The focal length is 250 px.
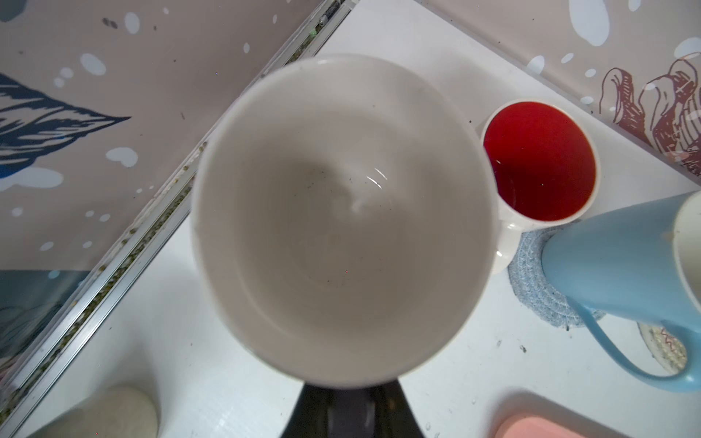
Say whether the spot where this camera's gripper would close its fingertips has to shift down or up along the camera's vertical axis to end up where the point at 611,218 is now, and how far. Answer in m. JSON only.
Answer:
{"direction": "up", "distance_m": 0.048}

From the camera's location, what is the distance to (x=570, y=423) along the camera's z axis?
0.714 feet

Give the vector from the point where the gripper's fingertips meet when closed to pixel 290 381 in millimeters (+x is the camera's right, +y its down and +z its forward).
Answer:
(-49, 82, 115)

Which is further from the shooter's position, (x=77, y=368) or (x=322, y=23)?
(x=322, y=23)

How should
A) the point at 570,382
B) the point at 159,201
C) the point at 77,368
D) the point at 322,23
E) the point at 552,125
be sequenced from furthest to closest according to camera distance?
the point at 322,23 → the point at 159,201 → the point at 570,382 → the point at 77,368 → the point at 552,125

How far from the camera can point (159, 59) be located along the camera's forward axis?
0.204 m

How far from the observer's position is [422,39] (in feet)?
0.941

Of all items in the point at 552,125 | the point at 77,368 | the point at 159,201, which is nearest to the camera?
the point at 552,125

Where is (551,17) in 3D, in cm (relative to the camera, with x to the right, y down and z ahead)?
(22.1, -20.0, 26.8)

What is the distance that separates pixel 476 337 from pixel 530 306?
0.059 metres

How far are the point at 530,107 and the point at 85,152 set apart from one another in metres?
0.335

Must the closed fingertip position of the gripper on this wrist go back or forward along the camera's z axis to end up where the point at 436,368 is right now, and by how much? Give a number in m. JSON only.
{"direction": "forward", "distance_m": 0.124}

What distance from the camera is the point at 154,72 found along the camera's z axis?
206 mm

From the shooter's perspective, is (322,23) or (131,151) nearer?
(131,151)

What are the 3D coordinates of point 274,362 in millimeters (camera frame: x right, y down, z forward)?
(-19, 35, 62)

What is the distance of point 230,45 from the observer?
25.7cm

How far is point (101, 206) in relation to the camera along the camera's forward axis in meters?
0.228

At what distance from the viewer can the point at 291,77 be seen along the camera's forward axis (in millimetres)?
72

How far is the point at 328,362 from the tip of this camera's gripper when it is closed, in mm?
29

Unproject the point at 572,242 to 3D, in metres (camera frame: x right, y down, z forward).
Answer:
(0.182, 0.022, 0.200)

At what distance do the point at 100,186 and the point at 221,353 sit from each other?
174mm

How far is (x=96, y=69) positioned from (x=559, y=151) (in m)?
0.334

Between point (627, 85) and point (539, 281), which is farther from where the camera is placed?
point (627, 85)

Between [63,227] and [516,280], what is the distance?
0.404m

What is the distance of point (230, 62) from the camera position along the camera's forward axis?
0.268m

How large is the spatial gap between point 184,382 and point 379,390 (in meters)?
0.214

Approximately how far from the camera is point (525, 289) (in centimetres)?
23.3
